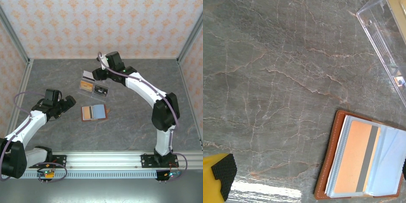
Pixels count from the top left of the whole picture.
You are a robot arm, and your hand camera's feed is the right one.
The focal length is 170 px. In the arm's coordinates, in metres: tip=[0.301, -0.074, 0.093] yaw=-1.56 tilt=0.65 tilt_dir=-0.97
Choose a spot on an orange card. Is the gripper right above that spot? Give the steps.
Orange card: pixel (356, 158)
Going straight down, the gripper lands at: (272, 127)
Gap right in the image ≈ 0.097 m
Gap up in the image ≈ -0.051 m
Image right, in the arm's axes = (cos(yaw), sin(yaw)) = (cos(-1.56), sin(-1.56)) = (0.011, -1.000)
Image up, in the arm's axes = (-sin(yaw), cos(yaw)) = (1.000, 0.011)
Move = gap right × image right + gap up × image up = 0.097 × (0.011, -1.000) + (-0.051) × (1.000, 0.011) = (-0.050, -0.098) m
Goal = tip + move = (0.301, -0.074) + (-0.050, -0.098) = (0.251, -0.172) m
Distance to move = √((-0.050)² + (-0.098)²) = 0.110 m
Lined up (within 0.02 m)? 0.110 ≥ 0.02, so no
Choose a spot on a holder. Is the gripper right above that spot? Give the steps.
Holder: pixel (367, 164)
Going straight down, the gripper lands at: (272, 127)
Gap right in the image ≈ 0.115 m
Gap up in the image ≈ -0.063 m
Image right, in the arm's axes = (cos(yaw), sin(yaw)) = (cos(-1.56), sin(-1.56)) = (0.011, -1.000)
Image up, in the arm's axes = (-sin(yaw), cos(yaw)) = (1.000, 0.011)
Move = gap right × image right + gap up × image up = 0.115 × (0.011, -1.000) + (-0.063) × (1.000, 0.011) = (-0.062, -0.116) m
Goal = tip + move = (0.301, -0.074) + (-0.062, -0.116) = (0.239, -0.190) m
Distance to move = √((-0.062)² + (-0.116)²) = 0.132 m
Lined up (within 0.02 m)? 0.132 ≥ 0.02, so no
